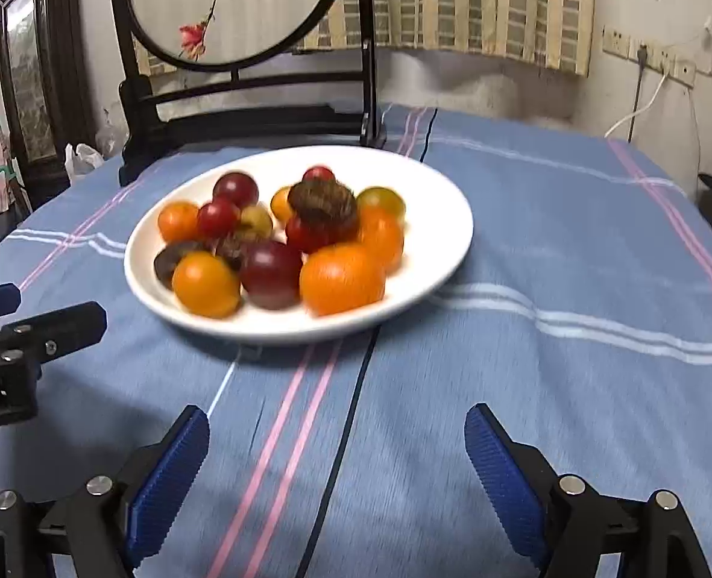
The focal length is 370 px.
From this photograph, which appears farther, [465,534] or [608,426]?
[608,426]

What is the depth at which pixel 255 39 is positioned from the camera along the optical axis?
364mm

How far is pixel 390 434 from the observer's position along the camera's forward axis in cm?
16.5

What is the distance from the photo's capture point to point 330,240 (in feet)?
0.72

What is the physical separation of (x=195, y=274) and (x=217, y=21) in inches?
14.51

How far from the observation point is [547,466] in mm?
76

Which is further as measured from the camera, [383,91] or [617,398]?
[383,91]

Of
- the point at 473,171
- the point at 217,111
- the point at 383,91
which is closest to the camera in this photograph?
the point at 473,171

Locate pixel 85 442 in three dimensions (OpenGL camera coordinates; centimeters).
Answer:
(-15.2, -8.5, -15.5)

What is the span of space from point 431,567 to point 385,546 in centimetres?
2.1

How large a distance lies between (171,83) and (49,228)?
1075 mm

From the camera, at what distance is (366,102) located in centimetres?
38.8

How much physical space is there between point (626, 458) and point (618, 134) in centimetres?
108.9

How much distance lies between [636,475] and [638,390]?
0.06 m

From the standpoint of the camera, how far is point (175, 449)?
80 mm

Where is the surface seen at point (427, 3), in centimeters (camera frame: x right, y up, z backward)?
(19.1, 73.2, -73.1)

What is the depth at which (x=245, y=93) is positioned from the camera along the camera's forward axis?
43.35 inches

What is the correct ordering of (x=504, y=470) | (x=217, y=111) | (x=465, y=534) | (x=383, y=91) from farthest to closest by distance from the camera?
(x=383, y=91) → (x=217, y=111) → (x=465, y=534) → (x=504, y=470)

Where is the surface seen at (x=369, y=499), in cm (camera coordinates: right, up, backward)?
(0.7, -9.0, -14.1)

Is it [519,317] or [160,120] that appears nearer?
[519,317]

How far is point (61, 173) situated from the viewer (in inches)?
46.62

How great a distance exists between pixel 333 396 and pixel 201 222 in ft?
0.54

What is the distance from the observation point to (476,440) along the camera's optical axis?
103mm
